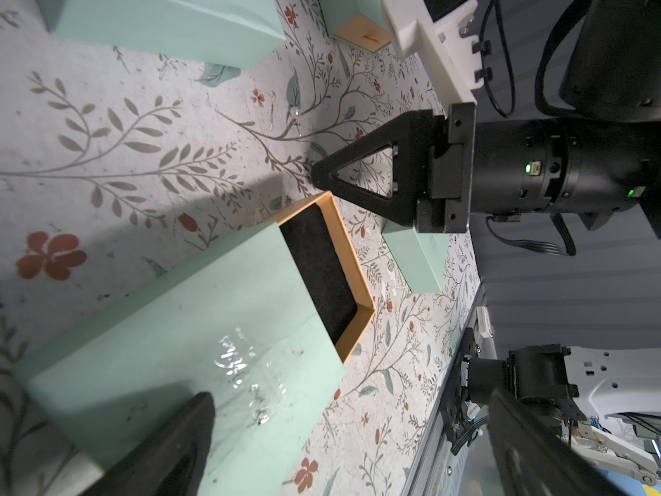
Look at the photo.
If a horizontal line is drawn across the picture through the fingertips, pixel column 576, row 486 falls below it.
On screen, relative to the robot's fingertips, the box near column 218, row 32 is higher.
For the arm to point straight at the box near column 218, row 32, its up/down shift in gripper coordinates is 11 cm up.
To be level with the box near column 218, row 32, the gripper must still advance 10 cm.
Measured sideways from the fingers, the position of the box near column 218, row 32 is 6 cm to the left.
